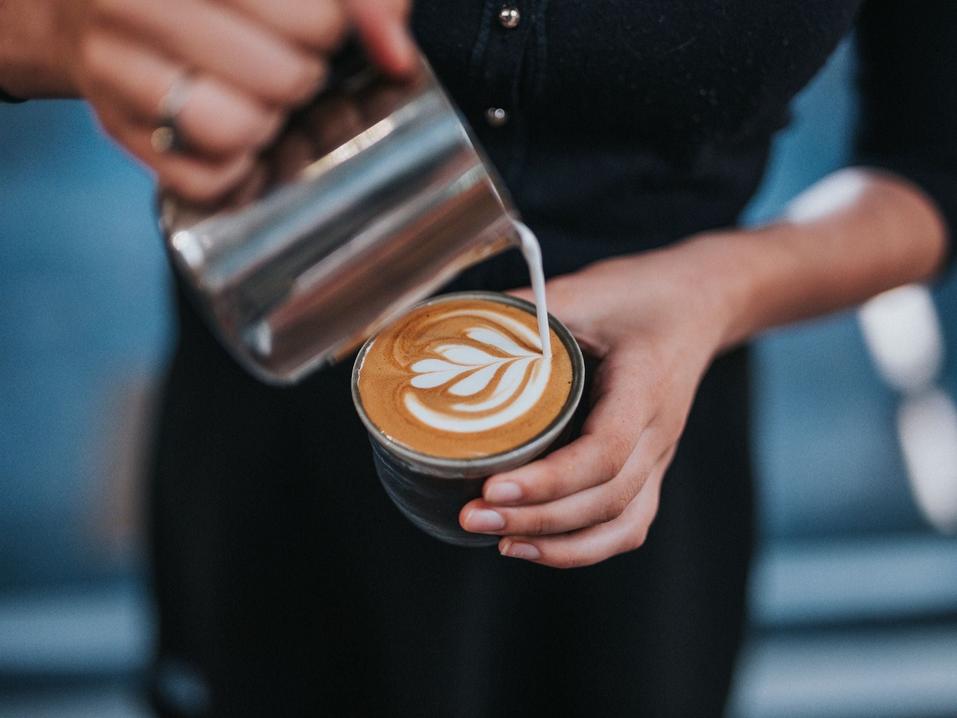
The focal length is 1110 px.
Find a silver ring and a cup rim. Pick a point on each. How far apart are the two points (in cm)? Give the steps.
Silver ring: at (169, 117), depth ≈ 30.4 cm
Cup rim: at (492, 459), depth ≈ 38.8 cm
Difference in the image plane ≈ 13.5 cm
Depth difference = 38.8 − 30.4 = 8.4 cm
Straight-line distance = √(difference in the image plane² + depth difference²) = √(13.5² + 8.4²) = 15.9 cm
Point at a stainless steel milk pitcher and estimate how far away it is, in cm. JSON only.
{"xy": [340, 223], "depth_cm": 34.4}
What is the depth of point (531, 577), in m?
0.511
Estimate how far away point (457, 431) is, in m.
0.416
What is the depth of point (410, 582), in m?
0.507
